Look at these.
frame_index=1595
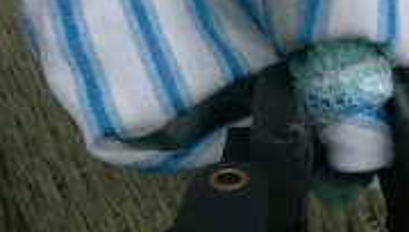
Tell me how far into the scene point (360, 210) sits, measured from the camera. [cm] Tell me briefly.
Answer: The image puts point (360, 210) at a depth of 20.1cm.
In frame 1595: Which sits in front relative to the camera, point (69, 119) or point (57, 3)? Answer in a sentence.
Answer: Between point (57, 3) and point (69, 119), the nearer to the camera turns out to be point (57, 3).
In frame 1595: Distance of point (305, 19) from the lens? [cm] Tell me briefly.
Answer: The distance from the camera to point (305, 19) is 8.2cm.
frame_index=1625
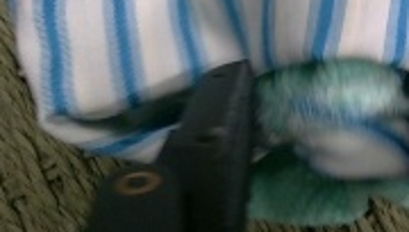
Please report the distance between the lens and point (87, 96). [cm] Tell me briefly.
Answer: Judging by eye, point (87, 96) is 10.1cm from the camera.
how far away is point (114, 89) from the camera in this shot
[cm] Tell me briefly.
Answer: From the viewpoint of this photo, point (114, 89) is 10.0cm away.
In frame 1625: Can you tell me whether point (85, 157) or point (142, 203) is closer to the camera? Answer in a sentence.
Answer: Comparing point (85, 157) with point (142, 203), the nearer to the camera is point (142, 203).
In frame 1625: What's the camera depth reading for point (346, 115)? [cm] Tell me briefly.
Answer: The camera is separated from point (346, 115) by 8.6cm.
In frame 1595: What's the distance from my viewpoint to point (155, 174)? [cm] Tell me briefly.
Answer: The camera sees point (155, 174) at a depth of 21.4cm.
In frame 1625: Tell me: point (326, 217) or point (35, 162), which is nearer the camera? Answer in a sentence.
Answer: Of point (326, 217) and point (35, 162), nearest the camera position is point (326, 217).
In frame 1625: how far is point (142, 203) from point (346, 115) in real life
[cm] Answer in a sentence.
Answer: A straight line from point (346, 115) to point (142, 203) would be 4.0cm long.
